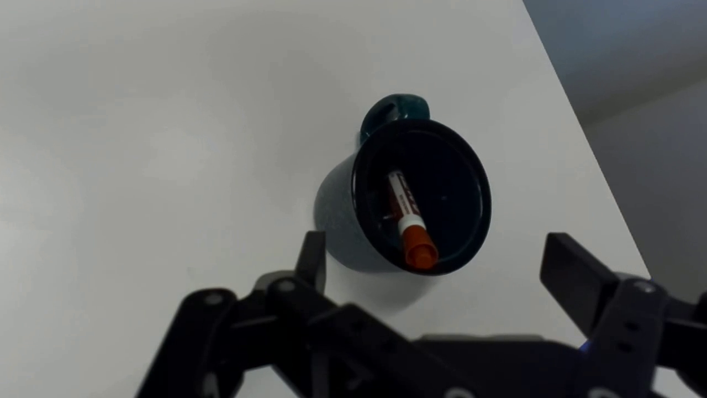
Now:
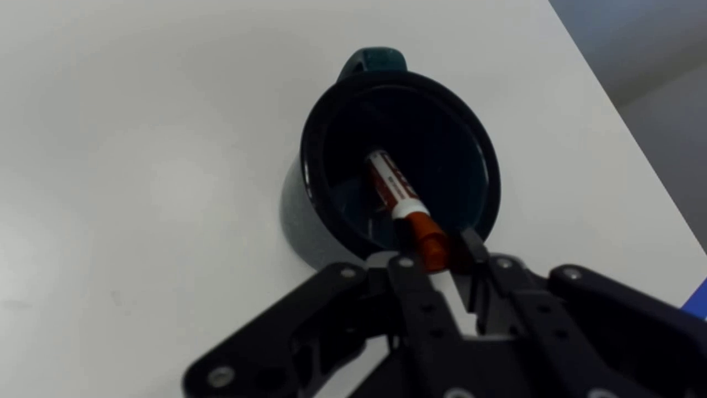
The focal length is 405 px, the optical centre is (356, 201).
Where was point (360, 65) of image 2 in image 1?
[392, 105]
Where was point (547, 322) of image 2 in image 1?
on the gripper
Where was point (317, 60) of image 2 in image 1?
[350, 87]
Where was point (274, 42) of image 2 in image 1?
[317, 70]
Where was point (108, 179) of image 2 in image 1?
[184, 178]
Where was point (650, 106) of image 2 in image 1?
[620, 128]
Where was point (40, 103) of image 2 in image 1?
[132, 112]
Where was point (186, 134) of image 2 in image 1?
[245, 144]
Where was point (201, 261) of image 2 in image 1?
[253, 249]
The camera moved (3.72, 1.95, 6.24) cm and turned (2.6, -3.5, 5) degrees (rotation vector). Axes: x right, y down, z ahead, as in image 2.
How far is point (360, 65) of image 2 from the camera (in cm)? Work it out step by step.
In image 1: (392, 105)
Lens distortion: small
Without the rotation = (392, 105) rotated by (-2.6, 3.5, -5) degrees = (409, 120)
Disparity in y = 120 − 65 = 55 px
Pixels from centre = 120 − 201 = -81 px
Depth = (focal length × move down − pixels from centre × move ahead) ÷ disparity = (405 × 1.95 − (-81) × 6.24) ÷ 55 = (789.75 − (-505.44)) ÷ 55 = 1295.19 ÷ 55 = 23.5 cm
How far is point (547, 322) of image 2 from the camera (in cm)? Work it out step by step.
In image 1: it moves with the camera, so can't triangulate
Depth ≈ 9.2 cm
